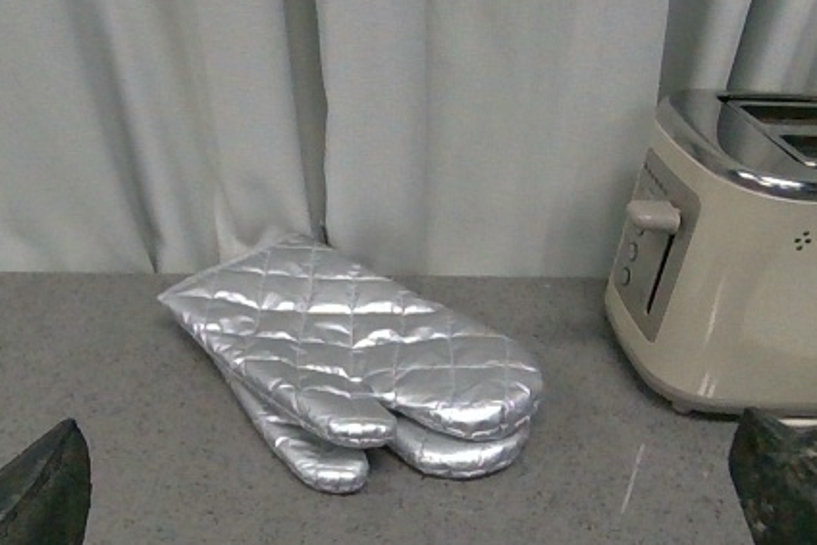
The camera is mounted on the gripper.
Q: For alignment with the toaster, is a rightward move of the end effector required?
A. No B. Yes
A: B. Yes
Q: Forward distance along the approach axis, fingertips to the toaster?
A. 32.2 centimetres B. 115.4 centimetres C. 61.0 centimetres
A: A. 32.2 centimetres
